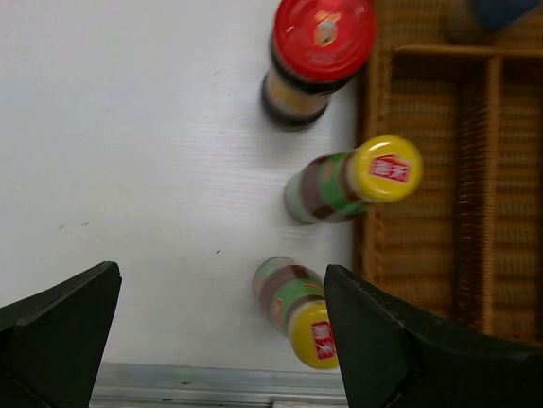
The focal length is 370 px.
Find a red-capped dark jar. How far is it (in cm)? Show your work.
Location: (323, 38)
Opposite edges: (271, 53), (358, 69)
Size in pixels = sqrt((358 - 271)^2 + (69 - 53)^2) = 88 px
Actual size: about 5.7 cm
Depth = focal length * actual size / size in pixels = 370 * 5.7 / 88 = 24.0 cm
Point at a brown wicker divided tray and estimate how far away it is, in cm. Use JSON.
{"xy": [453, 250], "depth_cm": 36.3}
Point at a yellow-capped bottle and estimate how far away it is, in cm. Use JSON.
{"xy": [336, 186], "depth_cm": 21.4}
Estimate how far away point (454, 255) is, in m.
0.36
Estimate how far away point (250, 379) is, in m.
0.37
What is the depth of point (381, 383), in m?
0.09
